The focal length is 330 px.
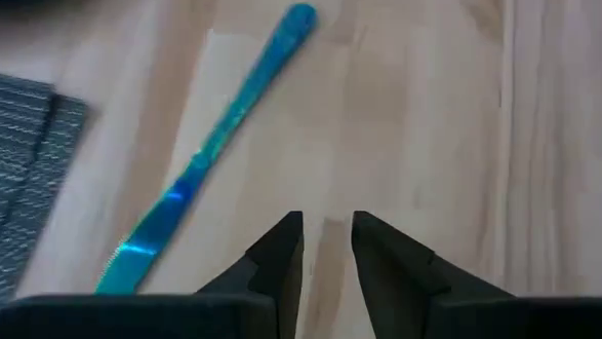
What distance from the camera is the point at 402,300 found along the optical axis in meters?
0.069

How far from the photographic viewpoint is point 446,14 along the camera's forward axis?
210 millimetres

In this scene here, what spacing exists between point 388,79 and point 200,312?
190 mm

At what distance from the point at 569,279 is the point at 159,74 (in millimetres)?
258

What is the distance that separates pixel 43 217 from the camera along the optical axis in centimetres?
18.5

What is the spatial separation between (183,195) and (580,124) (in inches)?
9.16

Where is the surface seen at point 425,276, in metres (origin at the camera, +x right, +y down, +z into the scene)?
(0.024, 0.021, 0.064)

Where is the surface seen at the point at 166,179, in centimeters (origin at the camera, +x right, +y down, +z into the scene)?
(-7.7, 0.6, 18.9)

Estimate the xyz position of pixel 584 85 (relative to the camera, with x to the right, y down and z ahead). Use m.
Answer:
(0.169, -0.050, 0.197)

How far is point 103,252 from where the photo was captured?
18.1 cm

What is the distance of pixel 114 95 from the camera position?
20.2 centimetres

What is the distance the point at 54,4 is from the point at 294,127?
0.184 metres

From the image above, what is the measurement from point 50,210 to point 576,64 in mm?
322

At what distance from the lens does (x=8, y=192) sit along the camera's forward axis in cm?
18.9

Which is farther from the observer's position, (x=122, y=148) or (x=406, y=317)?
(x=122, y=148)

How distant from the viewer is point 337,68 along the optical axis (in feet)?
0.666

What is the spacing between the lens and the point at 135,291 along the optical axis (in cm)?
17.6

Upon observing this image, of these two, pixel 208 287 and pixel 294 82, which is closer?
pixel 208 287

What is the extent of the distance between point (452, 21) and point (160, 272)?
0.230m

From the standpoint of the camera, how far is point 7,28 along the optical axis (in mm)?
214

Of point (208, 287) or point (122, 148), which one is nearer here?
point (208, 287)
